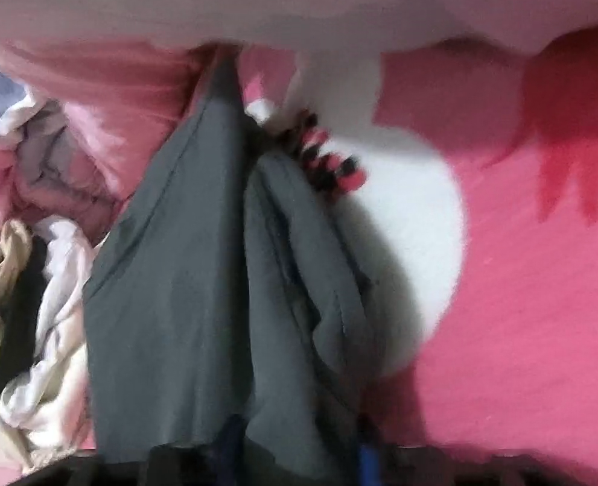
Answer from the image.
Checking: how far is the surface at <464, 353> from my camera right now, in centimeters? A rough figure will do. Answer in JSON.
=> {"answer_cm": 13}
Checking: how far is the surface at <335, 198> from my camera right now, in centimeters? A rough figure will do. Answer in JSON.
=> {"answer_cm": 21}
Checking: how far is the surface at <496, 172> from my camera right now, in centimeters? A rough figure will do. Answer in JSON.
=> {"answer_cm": 14}
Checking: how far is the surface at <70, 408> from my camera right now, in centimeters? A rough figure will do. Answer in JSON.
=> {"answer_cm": 50}
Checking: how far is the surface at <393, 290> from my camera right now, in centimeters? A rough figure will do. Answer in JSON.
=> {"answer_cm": 17}
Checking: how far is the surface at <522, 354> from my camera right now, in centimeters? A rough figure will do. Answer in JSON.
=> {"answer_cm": 12}
